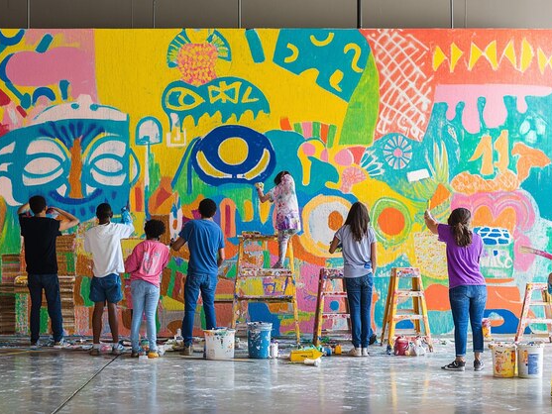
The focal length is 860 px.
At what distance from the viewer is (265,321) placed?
11.0 metres

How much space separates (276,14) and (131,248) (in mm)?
3704

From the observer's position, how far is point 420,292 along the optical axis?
388 inches

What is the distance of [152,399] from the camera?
6652 mm

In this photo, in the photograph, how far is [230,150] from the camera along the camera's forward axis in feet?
36.4

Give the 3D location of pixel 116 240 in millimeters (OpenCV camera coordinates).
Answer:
(-1735, 361, 9329)

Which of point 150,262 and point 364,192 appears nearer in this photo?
point 150,262

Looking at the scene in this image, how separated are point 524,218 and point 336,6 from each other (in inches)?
149

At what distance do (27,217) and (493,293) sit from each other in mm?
5865

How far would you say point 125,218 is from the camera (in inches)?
393

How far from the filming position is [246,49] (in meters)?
11.1

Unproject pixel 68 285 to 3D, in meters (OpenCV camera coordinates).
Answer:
(-2.65, 1.01, 10.97)

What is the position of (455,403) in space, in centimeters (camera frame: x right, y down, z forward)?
(136, 149, 653)

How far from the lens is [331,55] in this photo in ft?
36.6

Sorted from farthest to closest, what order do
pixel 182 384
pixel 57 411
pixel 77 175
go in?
1. pixel 77 175
2. pixel 182 384
3. pixel 57 411

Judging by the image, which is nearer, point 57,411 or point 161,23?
point 57,411

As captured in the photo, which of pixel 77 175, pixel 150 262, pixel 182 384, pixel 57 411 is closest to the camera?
pixel 57 411

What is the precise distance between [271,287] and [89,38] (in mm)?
4026

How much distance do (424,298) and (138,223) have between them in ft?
12.3

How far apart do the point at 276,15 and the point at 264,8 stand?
0.20 meters

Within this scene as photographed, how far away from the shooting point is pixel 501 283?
11.1 meters

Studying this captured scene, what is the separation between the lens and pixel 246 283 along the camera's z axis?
11.2 metres

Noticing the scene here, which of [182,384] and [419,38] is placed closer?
[182,384]
